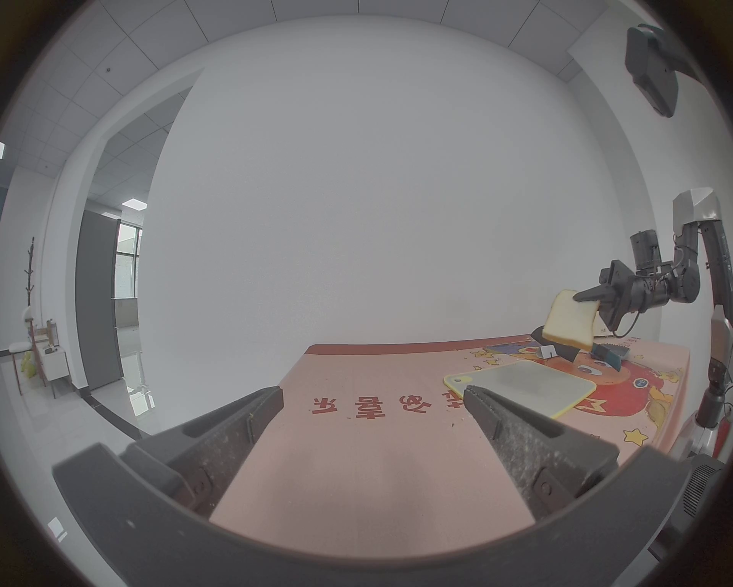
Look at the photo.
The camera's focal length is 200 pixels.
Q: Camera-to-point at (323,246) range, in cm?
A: 62.3 centimetres.
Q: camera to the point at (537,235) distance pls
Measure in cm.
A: 66.1 centimetres.
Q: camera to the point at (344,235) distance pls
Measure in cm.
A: 62.7 centimetres.
